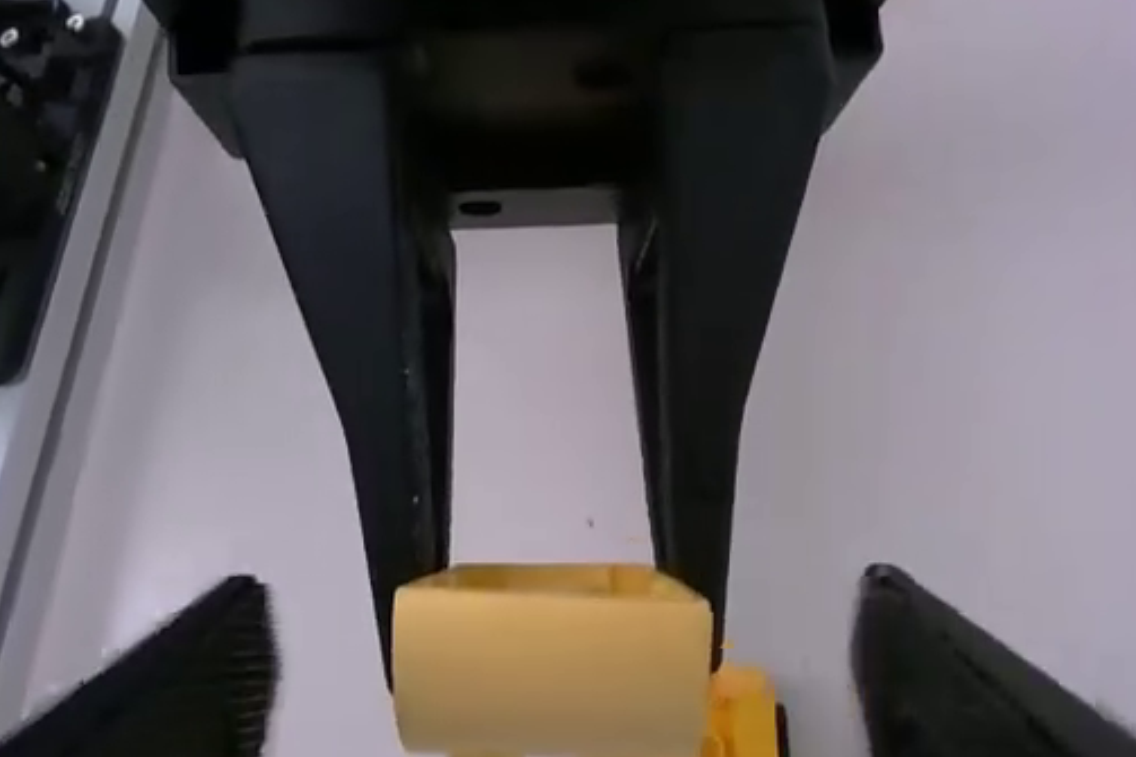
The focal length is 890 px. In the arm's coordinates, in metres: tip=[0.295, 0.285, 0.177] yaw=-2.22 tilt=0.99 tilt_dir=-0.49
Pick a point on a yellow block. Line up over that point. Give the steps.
Yellow block: pixel (554, 681)
Where the gripper would land: (562, 622)
Error right in the image ≈ 0.001 m
Error up in the image ≈ -0.006 m
Image right, in the arm's axes = (cos(yaw), sin(yaw)) = (cos(-2.22), sin(-2.22)) = (-0.605, -0.797)
Image up, in the arm's axes = (-sin(yaw), cos(yaw)) = (0.797, -0.605)
Move = error right * image right + error up * image up = 0.001 * (-0.605, -0.797) + (-0.006) * (0.797, -0.605) = (-0.005, 0.003) m
Goal = tip + move = (0.295, 0.285) + (-0.005, 0.003) = (0.290, 0.288) m
Distance to move = sqrt((-0.005)^2 + 0.003^2) = 0.006 m
Lined up already (within 0.02 m)? 0.006 < 0.02, so yes
